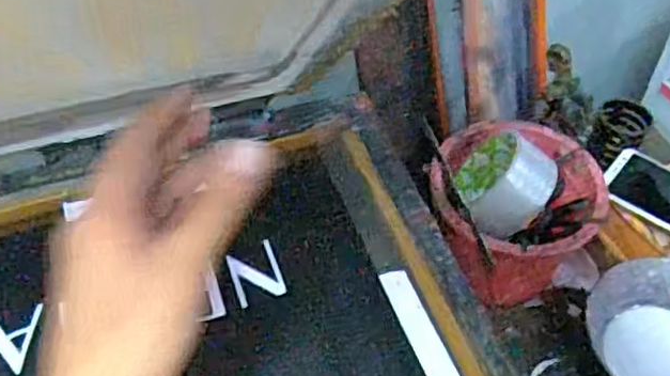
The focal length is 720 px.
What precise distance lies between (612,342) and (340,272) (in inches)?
10.87

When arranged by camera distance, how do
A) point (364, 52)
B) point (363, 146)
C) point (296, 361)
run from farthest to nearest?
point (364, 52) > point (363, 146) > point (296, 361)

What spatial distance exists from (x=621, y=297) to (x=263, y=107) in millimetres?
367

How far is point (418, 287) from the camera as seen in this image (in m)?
0.53

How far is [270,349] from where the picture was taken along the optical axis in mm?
486

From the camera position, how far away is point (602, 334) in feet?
2.10

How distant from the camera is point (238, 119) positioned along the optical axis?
0.62 meters

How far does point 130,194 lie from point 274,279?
8.60 inches

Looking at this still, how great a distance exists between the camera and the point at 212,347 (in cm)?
47.7

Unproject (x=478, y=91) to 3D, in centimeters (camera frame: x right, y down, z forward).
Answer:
(15.0, -10.2, 74.9)

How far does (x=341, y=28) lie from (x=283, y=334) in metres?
0.30

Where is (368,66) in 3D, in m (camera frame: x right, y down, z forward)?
(0.031, -0.115, 0.677)

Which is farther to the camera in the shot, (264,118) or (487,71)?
(487,71)

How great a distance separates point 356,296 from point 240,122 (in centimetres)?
19.4

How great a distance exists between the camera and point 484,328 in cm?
50.4

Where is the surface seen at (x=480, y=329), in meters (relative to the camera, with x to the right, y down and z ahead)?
(0.102, 0.100, 0.503)

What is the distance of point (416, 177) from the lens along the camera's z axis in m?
0.61

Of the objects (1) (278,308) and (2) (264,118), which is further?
(2) (264,118)

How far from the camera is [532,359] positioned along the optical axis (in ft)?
2.13

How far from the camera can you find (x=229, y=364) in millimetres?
474

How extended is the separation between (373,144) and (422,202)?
73 millimetres

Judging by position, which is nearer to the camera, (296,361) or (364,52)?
(296,361)

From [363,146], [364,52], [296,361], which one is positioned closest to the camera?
[296,361]
